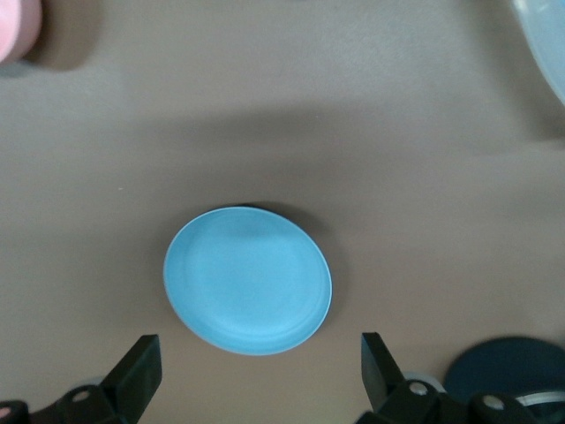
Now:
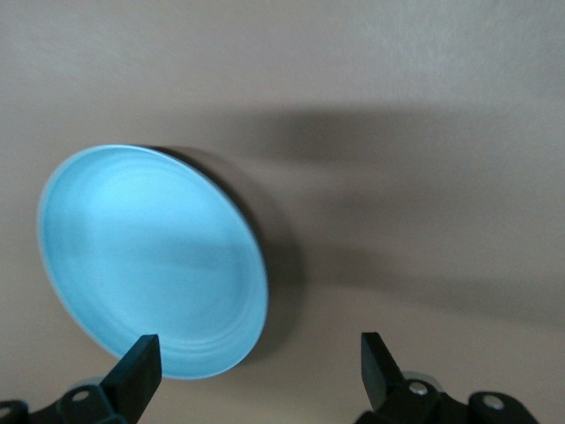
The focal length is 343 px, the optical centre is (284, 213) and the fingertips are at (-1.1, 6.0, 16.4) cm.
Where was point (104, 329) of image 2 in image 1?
[204, 331]
